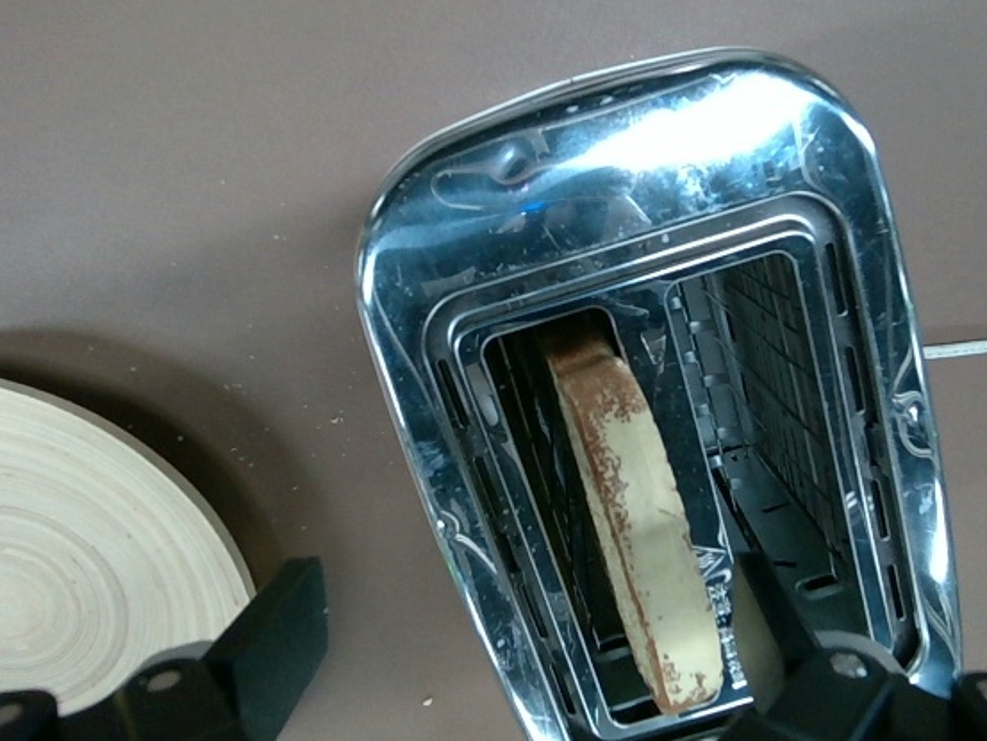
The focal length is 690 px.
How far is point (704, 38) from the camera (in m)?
0.34
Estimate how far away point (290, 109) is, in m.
0.34
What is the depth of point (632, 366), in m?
0.20
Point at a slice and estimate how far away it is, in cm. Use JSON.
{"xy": [639, 522], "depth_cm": 16.5}
